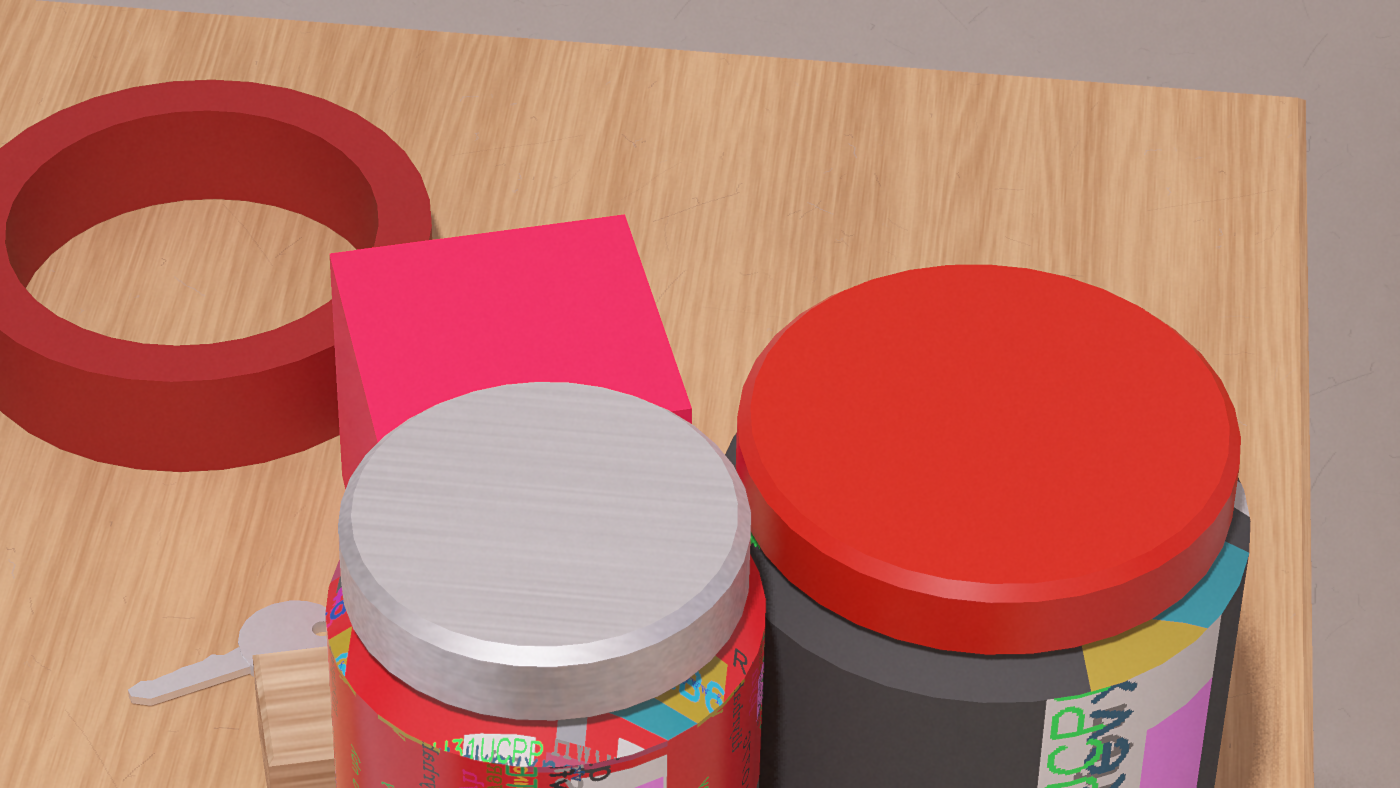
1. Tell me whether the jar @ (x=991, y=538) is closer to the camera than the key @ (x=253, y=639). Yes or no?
yes
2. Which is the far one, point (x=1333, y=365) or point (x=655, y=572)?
point (x=1333, y=365)
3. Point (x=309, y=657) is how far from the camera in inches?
about 28.8 inches
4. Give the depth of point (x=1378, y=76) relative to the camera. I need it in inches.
about 95.8 inches
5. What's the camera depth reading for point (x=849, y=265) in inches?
about 33.5 inches
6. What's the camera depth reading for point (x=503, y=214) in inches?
about 34.0 inches
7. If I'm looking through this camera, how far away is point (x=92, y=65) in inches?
about 35.4 inches
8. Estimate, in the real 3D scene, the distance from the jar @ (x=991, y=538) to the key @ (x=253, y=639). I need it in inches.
about 7.8 inches
